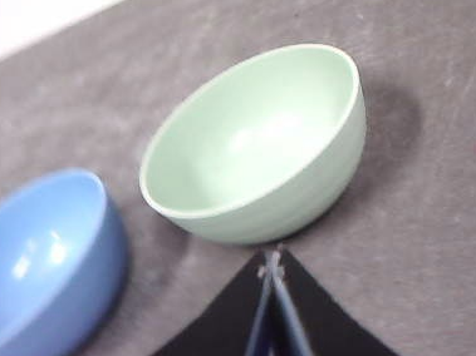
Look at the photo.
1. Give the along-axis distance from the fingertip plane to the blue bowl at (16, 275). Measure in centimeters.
21.7 centimeters
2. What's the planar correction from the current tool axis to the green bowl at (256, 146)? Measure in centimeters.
left by 1.0 centimeters, then down by 5.9 centimeters
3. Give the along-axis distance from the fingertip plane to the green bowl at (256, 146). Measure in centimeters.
23.9 centimeters
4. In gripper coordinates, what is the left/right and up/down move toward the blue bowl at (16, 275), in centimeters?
left by 17.4 centimeters, then down by 14.5 centimeters
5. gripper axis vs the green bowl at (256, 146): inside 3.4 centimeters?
nope
